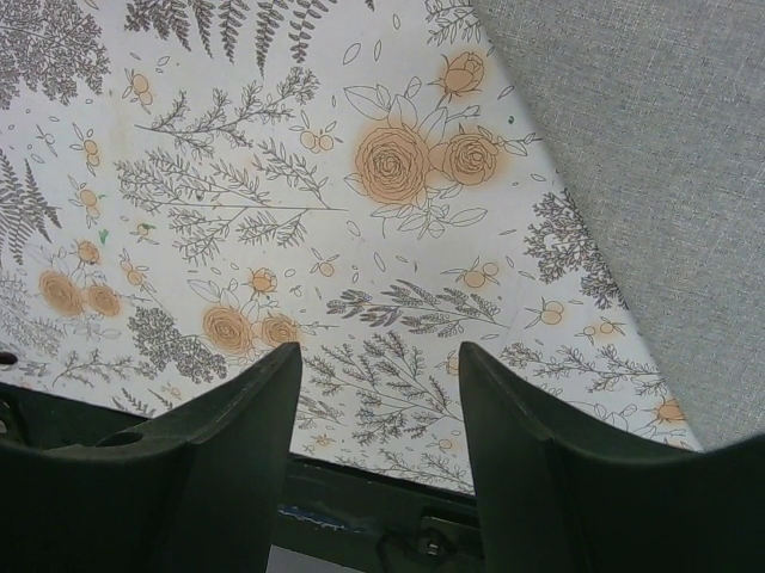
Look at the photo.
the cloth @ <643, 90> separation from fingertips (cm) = 16.6
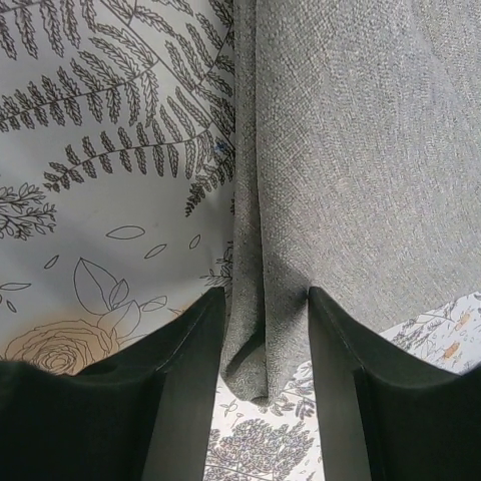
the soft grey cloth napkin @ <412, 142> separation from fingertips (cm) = 8.7
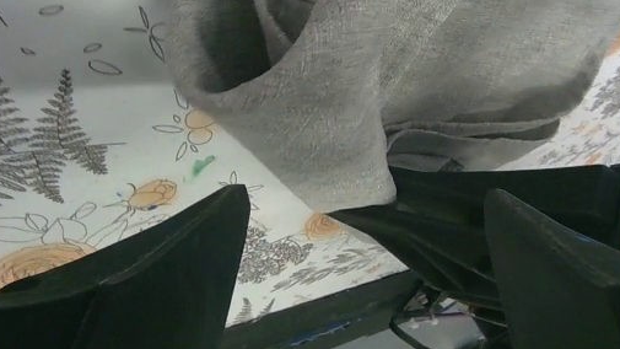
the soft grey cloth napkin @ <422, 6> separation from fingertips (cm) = 7.7
